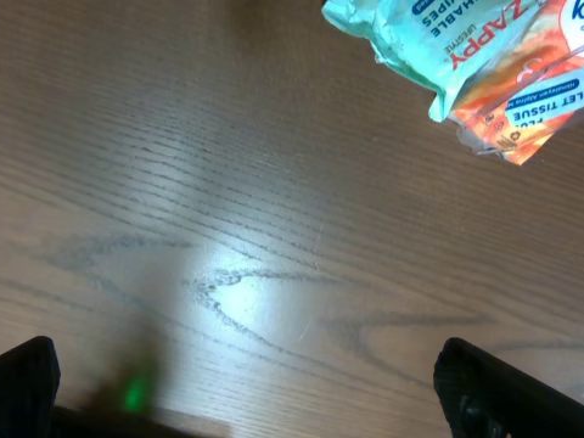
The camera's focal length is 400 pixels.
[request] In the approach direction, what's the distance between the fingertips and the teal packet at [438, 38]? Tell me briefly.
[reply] 11.9 cm forward.
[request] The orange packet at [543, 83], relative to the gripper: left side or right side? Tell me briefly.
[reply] For the orange packet at [543, 83], it's right.
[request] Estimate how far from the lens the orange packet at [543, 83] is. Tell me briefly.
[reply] It's 18.4 cm away.
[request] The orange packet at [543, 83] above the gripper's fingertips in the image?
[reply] Yes.
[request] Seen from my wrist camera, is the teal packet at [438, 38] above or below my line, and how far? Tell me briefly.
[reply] Roughly 6.8 cm up.
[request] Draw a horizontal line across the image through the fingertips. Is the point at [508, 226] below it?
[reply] No.
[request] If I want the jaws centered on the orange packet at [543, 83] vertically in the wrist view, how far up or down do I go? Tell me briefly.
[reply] 4.9 cm up in the tool frame.
